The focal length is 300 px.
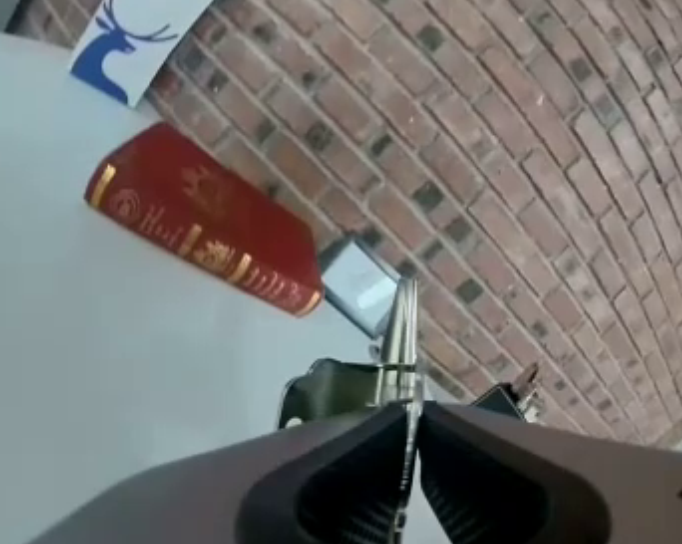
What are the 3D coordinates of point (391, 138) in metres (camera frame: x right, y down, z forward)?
(0.073, -0.207, 0.434)

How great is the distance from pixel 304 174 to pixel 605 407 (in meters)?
0.89

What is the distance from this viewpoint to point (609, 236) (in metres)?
0.42

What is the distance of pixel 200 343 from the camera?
0.842 ft

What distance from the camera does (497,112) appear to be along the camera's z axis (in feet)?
1.28

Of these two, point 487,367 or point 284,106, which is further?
point 487,367

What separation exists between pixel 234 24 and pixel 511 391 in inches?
29.12

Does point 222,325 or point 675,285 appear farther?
point 675,285

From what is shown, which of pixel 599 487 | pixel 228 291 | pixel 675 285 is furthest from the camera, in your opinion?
pixel 675 285

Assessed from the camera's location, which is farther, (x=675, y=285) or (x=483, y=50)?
(x=675, y=285)

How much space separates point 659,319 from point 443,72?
0.72 meters

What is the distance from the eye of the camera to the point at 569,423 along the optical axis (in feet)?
1.90

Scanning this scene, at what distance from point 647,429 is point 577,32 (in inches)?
42.63

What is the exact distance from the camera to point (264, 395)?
0.870 feet

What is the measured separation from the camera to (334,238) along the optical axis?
497mm

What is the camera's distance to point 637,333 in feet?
1.55

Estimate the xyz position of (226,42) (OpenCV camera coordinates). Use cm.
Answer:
(-20.3, -36.7, 41.8)

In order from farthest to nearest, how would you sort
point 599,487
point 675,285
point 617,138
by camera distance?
point 675,285 → point 617,138 → point 599,487

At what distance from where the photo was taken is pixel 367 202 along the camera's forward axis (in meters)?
0.47

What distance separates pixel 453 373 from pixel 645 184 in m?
0.54

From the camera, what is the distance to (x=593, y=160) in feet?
1.26

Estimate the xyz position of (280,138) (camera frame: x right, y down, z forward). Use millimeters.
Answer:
(-102, -210, 459)

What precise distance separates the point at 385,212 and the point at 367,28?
292mm
